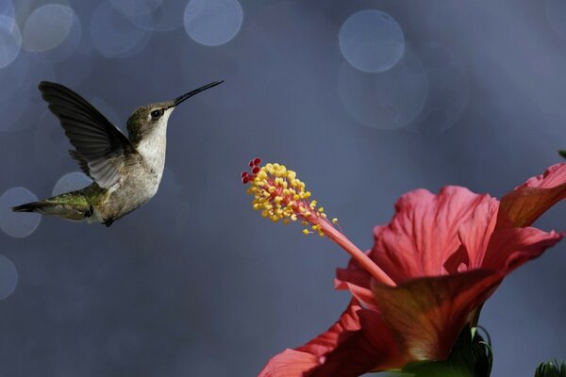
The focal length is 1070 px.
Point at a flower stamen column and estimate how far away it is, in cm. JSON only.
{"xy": [300, 207], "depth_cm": 33.1}
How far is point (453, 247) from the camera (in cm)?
32.1
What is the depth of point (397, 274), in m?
0.327
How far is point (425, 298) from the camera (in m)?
0.287
